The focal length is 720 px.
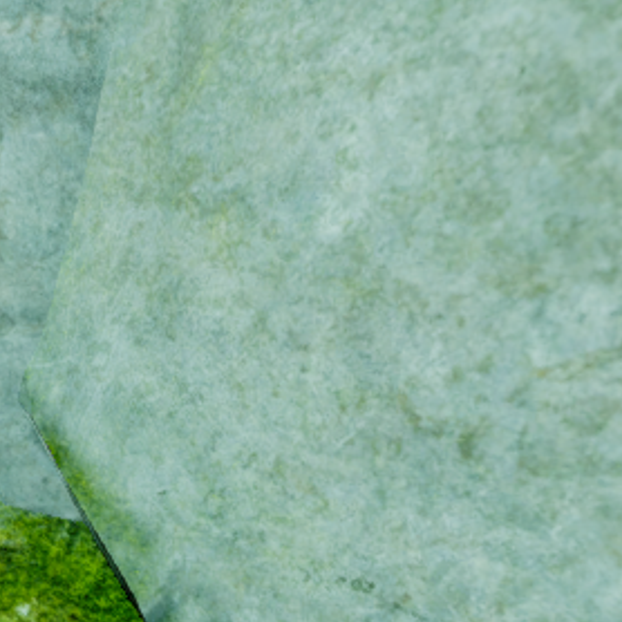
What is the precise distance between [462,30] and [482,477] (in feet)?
1.63

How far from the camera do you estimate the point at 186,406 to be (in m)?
1.06

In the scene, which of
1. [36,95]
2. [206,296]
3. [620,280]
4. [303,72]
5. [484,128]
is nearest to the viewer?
[620,280]

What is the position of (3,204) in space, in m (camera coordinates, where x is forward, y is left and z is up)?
(1.14, 0.49, 0.17)

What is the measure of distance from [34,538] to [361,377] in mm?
764

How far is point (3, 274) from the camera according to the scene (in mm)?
1162

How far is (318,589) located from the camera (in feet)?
3.14

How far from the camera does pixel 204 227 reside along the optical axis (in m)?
1.05

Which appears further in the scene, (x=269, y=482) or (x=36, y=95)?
(x=36, y=95)

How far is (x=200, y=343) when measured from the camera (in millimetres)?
1054

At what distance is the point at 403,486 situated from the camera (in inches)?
36.3

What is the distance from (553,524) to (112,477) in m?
0.65

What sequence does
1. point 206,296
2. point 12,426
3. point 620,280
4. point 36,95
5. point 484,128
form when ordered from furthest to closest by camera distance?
1. point 12,426
2. point 36,95
3. point 206,296
4. point 484,128
5. point 620,280

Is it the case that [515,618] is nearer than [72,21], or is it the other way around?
[515,618]

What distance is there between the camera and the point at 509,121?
2.87ft

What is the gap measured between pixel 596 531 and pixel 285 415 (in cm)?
40

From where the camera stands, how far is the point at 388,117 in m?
0.93

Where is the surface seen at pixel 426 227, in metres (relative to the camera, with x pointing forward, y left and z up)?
(0.91, -0.13, 0.09)

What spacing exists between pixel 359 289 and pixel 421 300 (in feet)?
0.27

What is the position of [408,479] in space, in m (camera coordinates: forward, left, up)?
(0.92, -0.12, -0.22)

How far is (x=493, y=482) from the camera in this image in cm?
88

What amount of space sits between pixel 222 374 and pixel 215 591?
326 millimetres

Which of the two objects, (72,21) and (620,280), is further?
(72,21)
